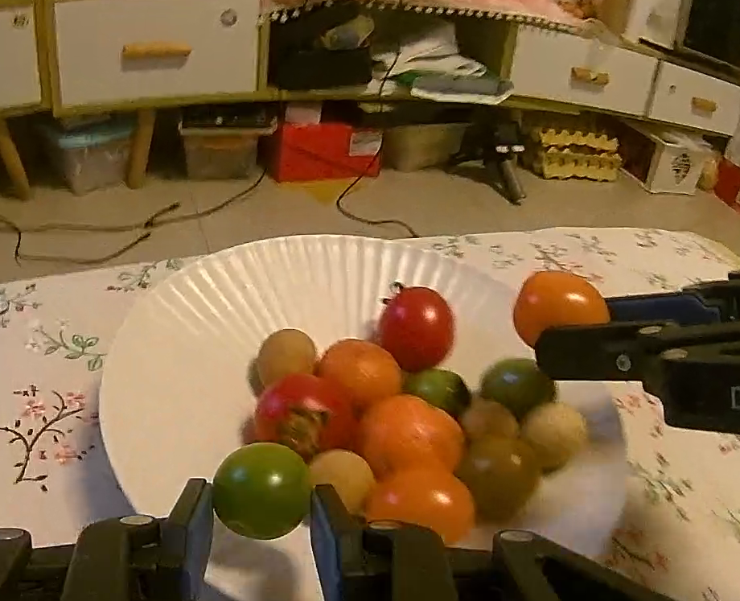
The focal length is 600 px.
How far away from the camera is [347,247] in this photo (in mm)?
314

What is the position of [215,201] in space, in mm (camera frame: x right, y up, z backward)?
(-288, 190, -1100)

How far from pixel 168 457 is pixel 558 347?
13.8cm

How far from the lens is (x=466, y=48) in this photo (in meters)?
1.255

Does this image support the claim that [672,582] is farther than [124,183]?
No

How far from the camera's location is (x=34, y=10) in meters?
0.810

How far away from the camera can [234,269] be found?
0.278m

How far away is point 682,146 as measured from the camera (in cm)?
152.0

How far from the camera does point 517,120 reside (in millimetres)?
1319

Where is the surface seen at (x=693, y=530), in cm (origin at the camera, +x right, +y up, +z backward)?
(16.1, -10.3, -24.3)

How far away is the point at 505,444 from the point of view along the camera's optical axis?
0.211m

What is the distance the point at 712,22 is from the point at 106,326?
1.682 meters

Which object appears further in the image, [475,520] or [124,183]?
[124,183]

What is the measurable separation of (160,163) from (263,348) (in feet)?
3.378

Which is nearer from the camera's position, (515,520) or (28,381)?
(515,520)

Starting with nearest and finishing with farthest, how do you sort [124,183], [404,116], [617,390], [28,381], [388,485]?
[388,485], [28,381], [617,390], [124,183], [404,116]

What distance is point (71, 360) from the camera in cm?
26.3

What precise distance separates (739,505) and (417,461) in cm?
19.2

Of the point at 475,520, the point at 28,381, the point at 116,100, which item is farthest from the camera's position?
the point at 116,100

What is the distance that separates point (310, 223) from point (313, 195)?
11.3 centimetres

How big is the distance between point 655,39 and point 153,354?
5.128ft

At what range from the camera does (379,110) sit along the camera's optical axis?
47.06 inches

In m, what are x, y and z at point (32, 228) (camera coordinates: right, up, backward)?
(-0.597, 0.141, -0.951)
